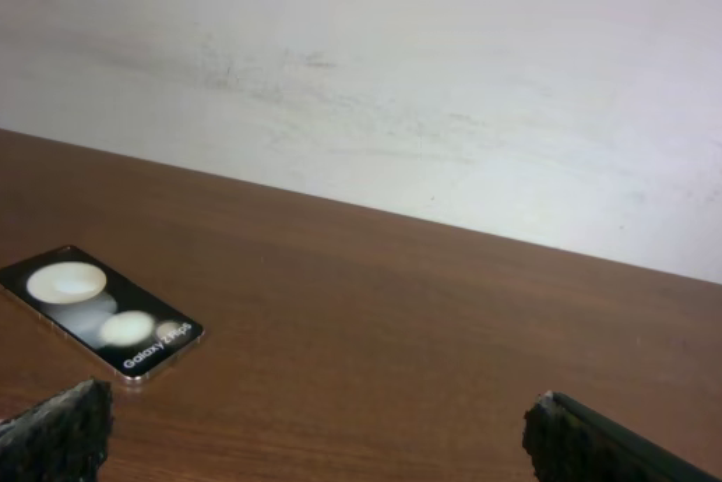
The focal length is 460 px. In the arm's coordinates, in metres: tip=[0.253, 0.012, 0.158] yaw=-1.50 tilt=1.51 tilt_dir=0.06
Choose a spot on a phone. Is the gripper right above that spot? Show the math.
Phone: pixel (81, 295)
Where the gripper would land: below the picture
Offset right in the picture ~ -0.167 m
Offset up in the picture ~ 0.222 m
Picture right, in the arm's axes = (cos(yaw), sin(yaw)) = (cos(-1.50), sin(-1.50)) = (0.071, -0.997)
Picture up, in the arm's axes = (-sin(yaw), cos(yaw)) = (0.997, 0.071)
Move = offset right * picture right + offset up * picture up = -0.167 * (0.071, -0.997) + 0.222 * (0.997, 0.071) = (0.209, 0.182) m
Goal = tip + move = (0.253, 0.012) + (0.209, 0.182) = (0.462, 0.194) m
Distance to move = sqrt(0.209**2 + 0.182**2) = 0.277 m
Lined up (within 0.02 m)? 0.277 >= 0.02, so no
